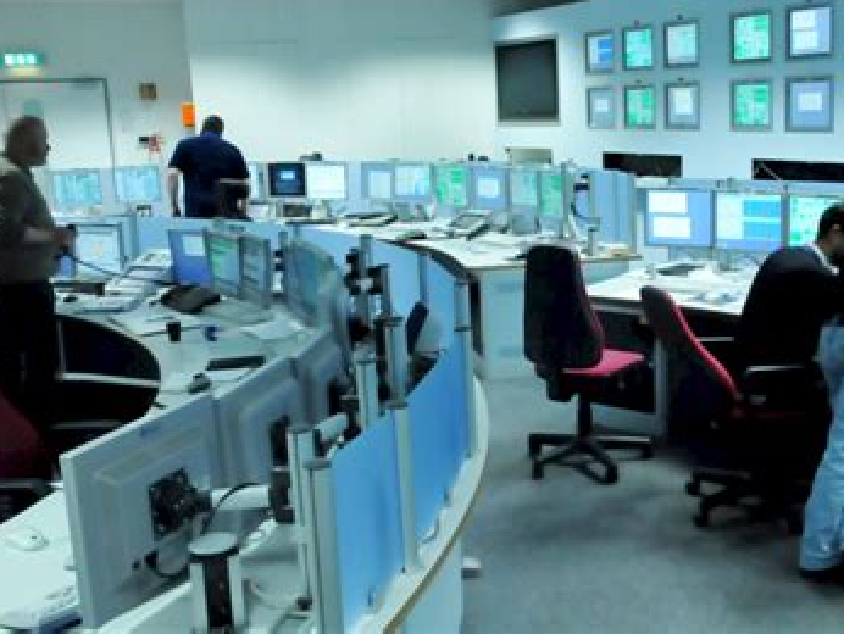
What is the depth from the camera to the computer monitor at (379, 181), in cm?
716.0
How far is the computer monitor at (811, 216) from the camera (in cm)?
416.0
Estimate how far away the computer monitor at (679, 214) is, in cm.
468.0
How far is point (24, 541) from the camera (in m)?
2.080
